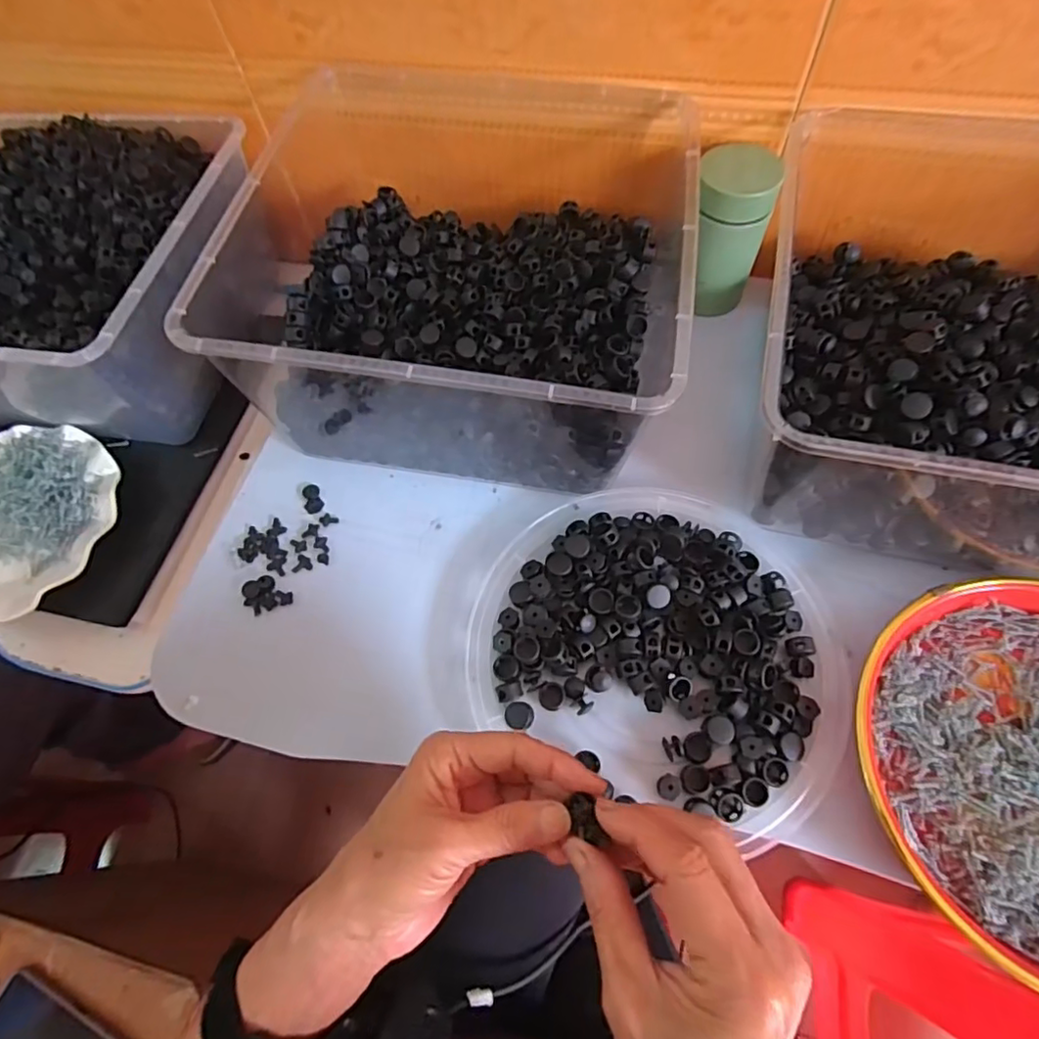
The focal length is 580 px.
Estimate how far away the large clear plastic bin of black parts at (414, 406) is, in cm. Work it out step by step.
Endpoints: (166, 316), (693, 312)
Actual size ≈ 40.1 cm
Size in the image = √((693 - 166)² + (316 - 312)²) = 527 px
Depth = focal length × actual size / size in the image = 580 × 40.1 / 527 = 44.1 cm
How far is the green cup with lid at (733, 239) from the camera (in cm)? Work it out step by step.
Endpoints: (738, 142), (731, 311)
Actual size ≈ 13.7 cm
Size in the image = √((738 - 731)² + (311 - 142)²) = 169 px
Depth = focal length × actual size / size in the image = 580 × 13.7 / 169 = 47.0 cm
